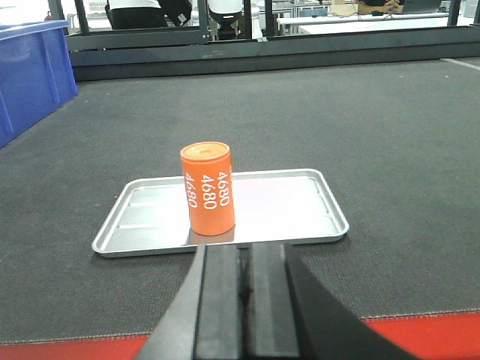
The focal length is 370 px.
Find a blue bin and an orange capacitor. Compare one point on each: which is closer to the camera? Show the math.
Blue bin: pixel (37, 82), depth ≈ 72.5 cm
Orange capacitor: pixel (207, 159), depth ≈ 33.2 cm
Compare the depths: 33.2 < 72.5
Closer to the camera: orange capacitor
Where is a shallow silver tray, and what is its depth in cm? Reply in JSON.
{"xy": [290, 205], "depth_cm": 40.0}
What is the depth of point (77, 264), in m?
0.336
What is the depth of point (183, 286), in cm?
9.3
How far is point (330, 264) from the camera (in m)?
0.318
